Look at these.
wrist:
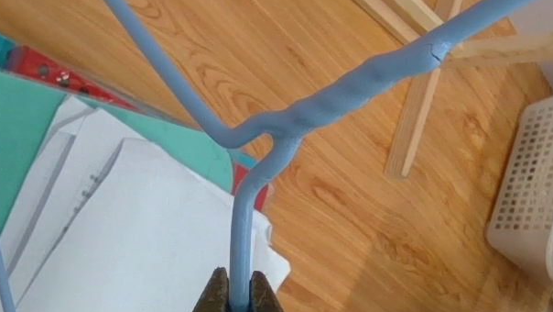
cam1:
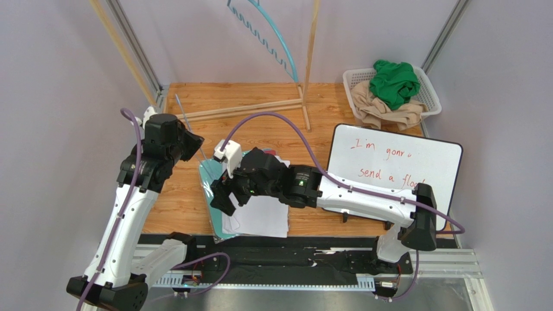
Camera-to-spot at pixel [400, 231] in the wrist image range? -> 642 mm
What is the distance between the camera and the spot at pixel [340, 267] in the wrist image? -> 582 mm
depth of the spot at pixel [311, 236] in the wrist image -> 554 mm
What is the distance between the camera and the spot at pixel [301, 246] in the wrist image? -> 547 mm
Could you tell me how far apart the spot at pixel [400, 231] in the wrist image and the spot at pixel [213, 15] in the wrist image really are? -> 311 mm
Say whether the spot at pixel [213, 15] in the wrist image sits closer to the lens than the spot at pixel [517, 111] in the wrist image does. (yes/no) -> yes
